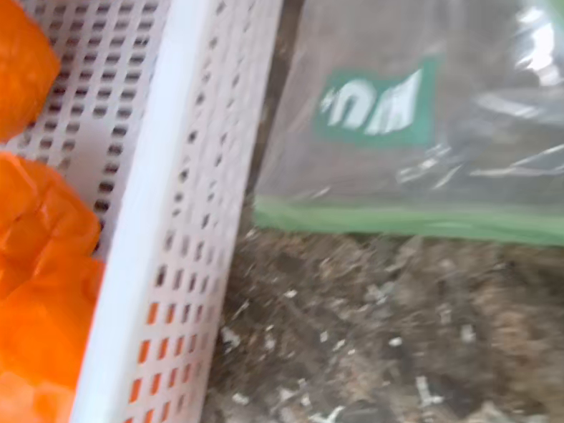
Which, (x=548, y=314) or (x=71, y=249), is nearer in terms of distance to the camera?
(x=548, y=314)

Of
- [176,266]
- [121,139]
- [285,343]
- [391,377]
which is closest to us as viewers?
[176,266]

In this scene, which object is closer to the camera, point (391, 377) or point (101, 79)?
point (391, 377)

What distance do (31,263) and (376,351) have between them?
0.144 meters

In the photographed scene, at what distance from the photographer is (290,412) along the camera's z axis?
20.4 centimetres

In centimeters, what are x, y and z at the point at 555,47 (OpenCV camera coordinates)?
(7.6, -4.2, 12.4)

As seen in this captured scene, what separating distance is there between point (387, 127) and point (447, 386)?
9.8 centimetres

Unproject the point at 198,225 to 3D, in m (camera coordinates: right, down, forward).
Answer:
(-0.028, 0.005, 0.177)

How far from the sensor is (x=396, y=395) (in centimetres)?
18.8

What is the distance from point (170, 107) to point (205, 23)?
0.023 m

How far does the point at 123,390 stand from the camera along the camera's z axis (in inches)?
4.92

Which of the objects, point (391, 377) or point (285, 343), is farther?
point (285, 343)

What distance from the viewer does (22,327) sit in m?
0.175

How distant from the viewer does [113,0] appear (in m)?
0.295

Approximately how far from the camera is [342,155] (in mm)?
174

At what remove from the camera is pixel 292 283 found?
8.54 inches

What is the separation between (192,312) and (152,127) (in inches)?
3.11

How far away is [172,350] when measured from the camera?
170 millimetres

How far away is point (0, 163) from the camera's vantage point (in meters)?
0.217

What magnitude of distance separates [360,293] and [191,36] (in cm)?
11.8

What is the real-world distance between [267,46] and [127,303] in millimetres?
149

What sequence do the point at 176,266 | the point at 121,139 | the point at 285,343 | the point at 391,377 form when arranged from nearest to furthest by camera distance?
the point at 176,266, the point at 391,377, the point at 285,343, the point at 121,139

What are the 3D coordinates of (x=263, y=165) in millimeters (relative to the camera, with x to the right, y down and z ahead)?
(-6, -19, 222)
